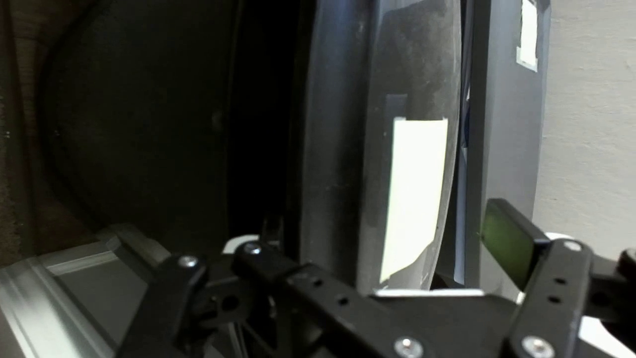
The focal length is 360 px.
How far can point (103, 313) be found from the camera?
0.452 m

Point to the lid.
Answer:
(338, 149)

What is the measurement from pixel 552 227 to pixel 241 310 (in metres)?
0.668

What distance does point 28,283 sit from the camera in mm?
522

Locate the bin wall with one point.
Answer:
[139, 125]

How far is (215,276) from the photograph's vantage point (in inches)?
4.34

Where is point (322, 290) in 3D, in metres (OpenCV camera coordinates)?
(0.001, 0.027, 0.089)

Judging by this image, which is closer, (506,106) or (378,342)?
(378,342)

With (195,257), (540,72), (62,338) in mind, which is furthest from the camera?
(540,72)

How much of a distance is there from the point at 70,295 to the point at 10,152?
25.3 centimetres

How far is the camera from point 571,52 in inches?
22.94

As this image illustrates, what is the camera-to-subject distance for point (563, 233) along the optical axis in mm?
618

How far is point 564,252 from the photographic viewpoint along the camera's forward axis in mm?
113

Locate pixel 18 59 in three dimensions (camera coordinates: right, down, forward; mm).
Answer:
(-456, -180, 552)

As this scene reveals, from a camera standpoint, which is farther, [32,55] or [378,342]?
[32,55]

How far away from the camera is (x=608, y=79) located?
0.556 meters

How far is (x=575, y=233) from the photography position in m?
0.608

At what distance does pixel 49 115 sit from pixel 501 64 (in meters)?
0.637

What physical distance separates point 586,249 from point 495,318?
2.00 inches
